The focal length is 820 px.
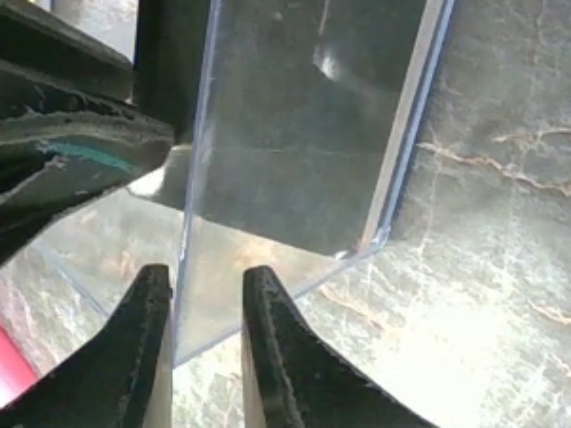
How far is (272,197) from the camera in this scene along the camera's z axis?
0.493 feet

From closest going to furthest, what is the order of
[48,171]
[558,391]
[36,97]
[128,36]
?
[36,97], [48,171], [558,391], [128,36]

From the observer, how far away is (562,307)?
16.1cm

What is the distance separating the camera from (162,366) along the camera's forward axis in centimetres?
10.0

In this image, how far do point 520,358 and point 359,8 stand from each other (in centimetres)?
8.0

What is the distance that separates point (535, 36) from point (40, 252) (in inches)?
8.91

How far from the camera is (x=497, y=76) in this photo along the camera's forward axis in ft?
0.507

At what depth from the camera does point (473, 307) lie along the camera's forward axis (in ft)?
0.576

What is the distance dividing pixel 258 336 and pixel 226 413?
158mm

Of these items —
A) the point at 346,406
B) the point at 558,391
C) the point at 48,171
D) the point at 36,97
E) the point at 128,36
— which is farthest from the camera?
the point at 128,36

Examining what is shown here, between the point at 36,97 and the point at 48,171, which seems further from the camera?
the point at 48,171

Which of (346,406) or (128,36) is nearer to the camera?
(346,406)

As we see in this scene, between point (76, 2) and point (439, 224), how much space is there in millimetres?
137

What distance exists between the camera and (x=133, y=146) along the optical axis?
15.3 centimetres

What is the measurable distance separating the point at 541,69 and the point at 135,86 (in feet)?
0.248

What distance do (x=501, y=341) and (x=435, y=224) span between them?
27 mm

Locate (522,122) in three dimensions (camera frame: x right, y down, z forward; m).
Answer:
(0.043, -0.017, 0.154)

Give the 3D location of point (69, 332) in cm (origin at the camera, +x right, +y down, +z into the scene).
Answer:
(-8.7, 4.7, 32.4)

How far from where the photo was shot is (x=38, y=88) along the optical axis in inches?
4.80

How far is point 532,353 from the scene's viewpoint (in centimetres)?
16.9

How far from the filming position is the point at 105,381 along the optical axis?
0.090 metres

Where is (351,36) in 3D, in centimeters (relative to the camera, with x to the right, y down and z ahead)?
(1.1, -3.1, 14.2)
